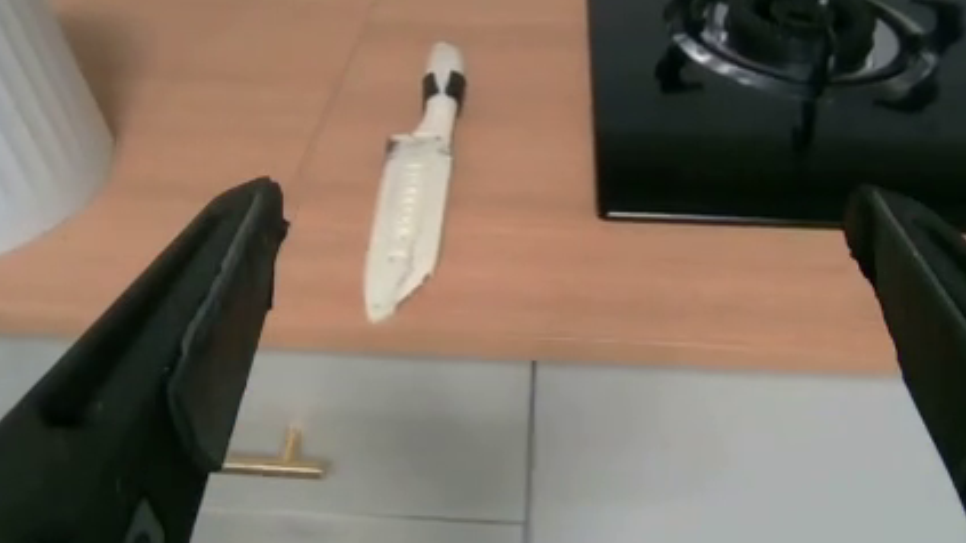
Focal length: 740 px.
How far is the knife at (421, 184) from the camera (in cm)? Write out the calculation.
Physical span ≈ 4.4 cm
Edges: (381, 177), (449, 189)
Apparent span = sqrt((449 - 381)^2 + (189 - 177)^2) = 69 px
Depth = focal length * physical span / apparent span = 740 * 4.4 / 69 = 47.2 cm
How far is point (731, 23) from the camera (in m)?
0.627
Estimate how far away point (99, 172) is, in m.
0.475
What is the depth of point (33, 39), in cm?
41.2
